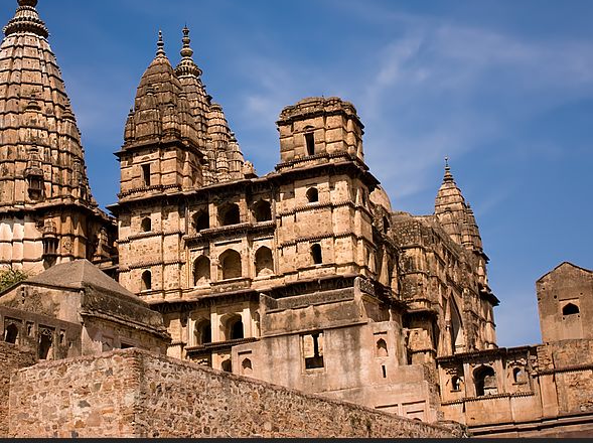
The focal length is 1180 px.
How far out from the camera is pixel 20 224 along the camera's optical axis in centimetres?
6144

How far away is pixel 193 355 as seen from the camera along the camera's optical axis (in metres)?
49.8

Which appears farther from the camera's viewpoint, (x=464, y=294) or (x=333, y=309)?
(x=464, y=294)

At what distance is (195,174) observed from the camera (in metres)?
55.3

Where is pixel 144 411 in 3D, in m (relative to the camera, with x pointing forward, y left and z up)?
(16.95, 2.18, -2.72)

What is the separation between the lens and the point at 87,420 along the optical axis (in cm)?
1708

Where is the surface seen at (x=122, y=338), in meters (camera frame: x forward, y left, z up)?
(30.84, 4.56, -3.07)

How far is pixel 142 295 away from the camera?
5215 centimetres

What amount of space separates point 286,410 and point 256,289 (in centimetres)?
2975

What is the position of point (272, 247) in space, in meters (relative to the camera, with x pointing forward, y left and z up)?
(51.41, 1.06, -1.12)

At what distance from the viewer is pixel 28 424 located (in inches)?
709

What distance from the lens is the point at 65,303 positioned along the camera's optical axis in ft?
98.8

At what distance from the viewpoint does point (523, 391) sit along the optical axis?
123 ft

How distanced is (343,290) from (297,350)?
12.2 meters

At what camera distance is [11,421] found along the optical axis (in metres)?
18.3

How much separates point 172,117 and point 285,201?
7.64 metres

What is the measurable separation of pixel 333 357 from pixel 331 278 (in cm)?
1780

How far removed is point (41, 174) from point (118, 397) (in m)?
47.3

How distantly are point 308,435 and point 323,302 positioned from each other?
15.1 meters
